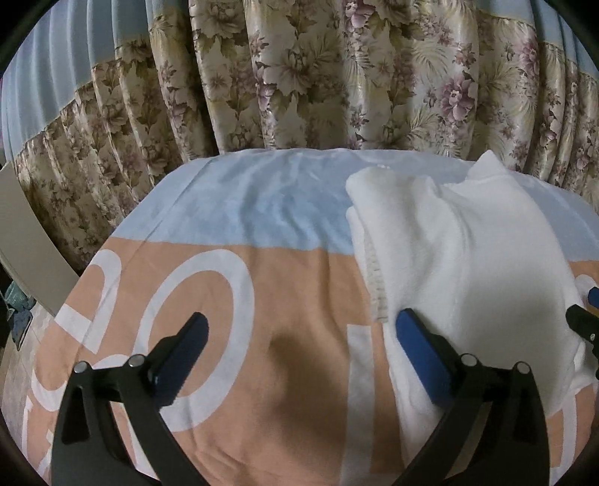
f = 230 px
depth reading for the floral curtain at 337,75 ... 46.1 cm.
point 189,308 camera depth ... 16.1 cm.
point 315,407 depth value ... 10.6 cm.
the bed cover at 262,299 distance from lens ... 16.3 cm.
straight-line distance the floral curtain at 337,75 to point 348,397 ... 63.0 cm.
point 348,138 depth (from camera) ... 55.5 cm.
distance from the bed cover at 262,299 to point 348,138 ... 53.2 cm.
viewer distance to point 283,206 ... 24.6 cm.
